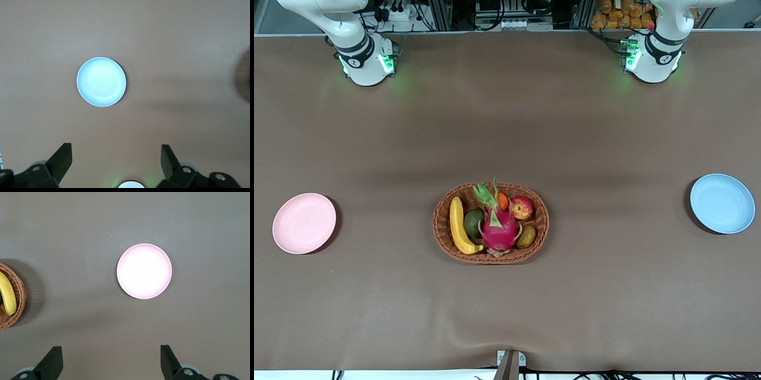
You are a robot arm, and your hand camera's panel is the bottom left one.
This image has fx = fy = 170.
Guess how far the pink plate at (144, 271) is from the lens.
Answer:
approximately 616 mm
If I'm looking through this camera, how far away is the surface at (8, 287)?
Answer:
approximately 555 mm
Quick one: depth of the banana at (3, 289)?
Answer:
approximately 546 mm
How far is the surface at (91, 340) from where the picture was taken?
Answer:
approximately 644 mm
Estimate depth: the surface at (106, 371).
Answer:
approximately 661 mm
